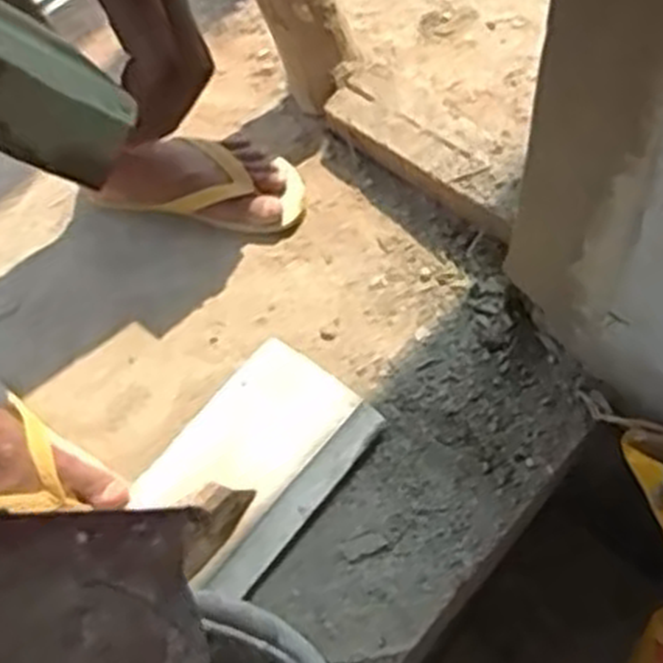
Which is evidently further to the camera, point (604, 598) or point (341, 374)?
point (604, 598)

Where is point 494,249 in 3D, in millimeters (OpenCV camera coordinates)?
(179, -89, 982)

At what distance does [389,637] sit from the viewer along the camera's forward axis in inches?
32.83

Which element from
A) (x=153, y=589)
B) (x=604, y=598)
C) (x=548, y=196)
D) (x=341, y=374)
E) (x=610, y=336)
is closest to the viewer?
(x=153, y=589)

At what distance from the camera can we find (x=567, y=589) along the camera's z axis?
3.702 ft

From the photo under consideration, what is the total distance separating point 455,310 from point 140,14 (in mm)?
630

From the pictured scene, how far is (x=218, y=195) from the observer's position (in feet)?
3.296

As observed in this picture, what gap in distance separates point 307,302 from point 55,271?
11.16 inches

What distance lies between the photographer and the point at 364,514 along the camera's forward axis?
2.906 feet

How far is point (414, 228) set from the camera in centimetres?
102.1

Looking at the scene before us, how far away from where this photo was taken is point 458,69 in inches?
43.44

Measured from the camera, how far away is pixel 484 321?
3.112ft

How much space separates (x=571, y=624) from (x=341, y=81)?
0.712 m

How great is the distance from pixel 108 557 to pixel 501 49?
0.849 meters

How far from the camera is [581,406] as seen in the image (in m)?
0.898

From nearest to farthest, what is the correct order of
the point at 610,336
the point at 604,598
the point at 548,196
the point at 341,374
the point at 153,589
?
the point at 153,589 → the point at 548,196 → the point at 610,336 → the point at 341,374 → the point at 604,598

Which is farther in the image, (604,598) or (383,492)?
(604,598)

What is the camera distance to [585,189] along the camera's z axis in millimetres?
673

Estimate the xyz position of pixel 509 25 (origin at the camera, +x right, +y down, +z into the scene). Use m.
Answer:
(0.225, -0.384, 1.125)

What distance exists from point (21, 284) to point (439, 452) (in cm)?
49.4

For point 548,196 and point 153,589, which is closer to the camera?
point 153,589

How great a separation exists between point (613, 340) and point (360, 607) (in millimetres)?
339

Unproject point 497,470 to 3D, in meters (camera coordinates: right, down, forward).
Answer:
(0.163, 0.136, 0.881)
